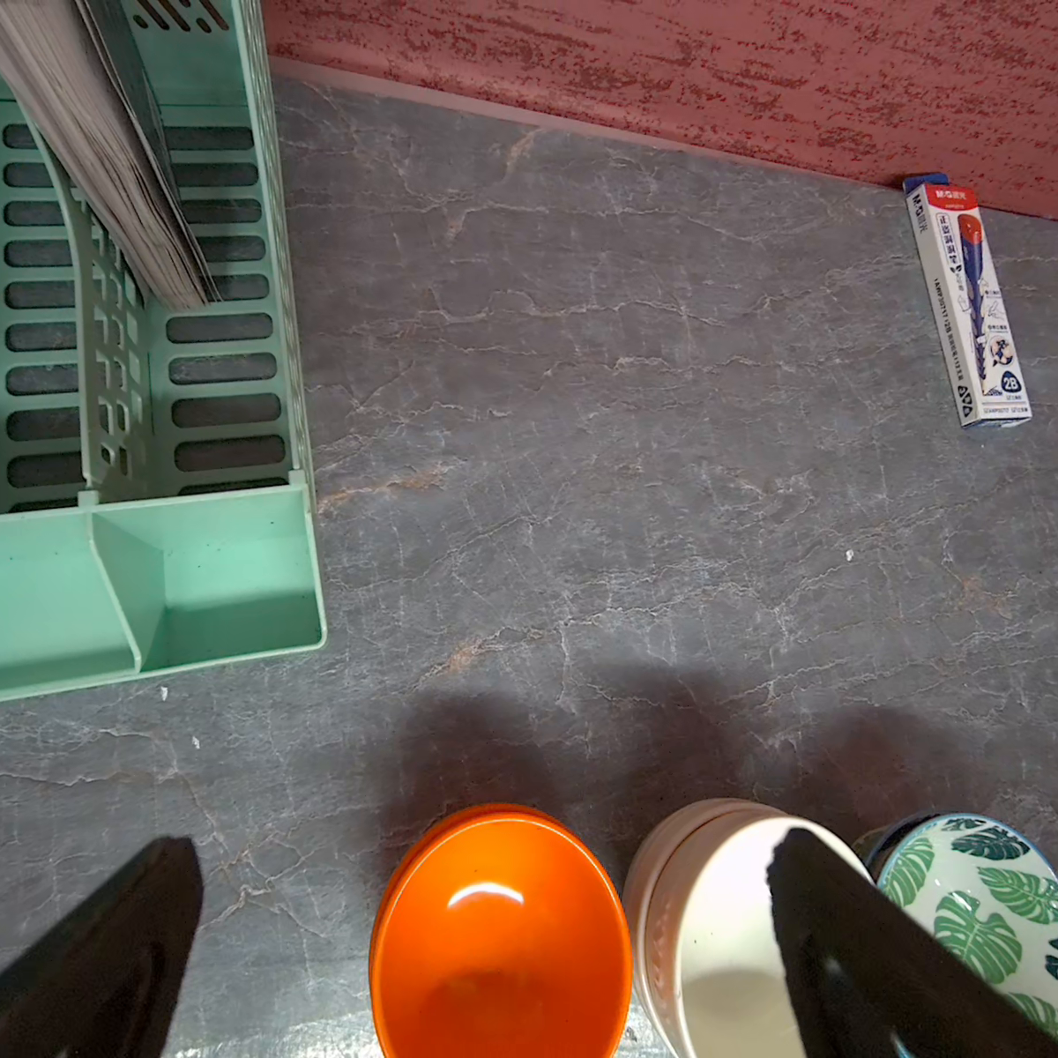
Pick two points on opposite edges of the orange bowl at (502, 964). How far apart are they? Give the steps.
True size ≈ 11.0 cm
Opposite edges: (374, 931), (627, 931)
Size in pixels = 627 - 374 = 253 px
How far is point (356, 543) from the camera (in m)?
0.34
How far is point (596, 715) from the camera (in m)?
0.35
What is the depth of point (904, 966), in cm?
6.6
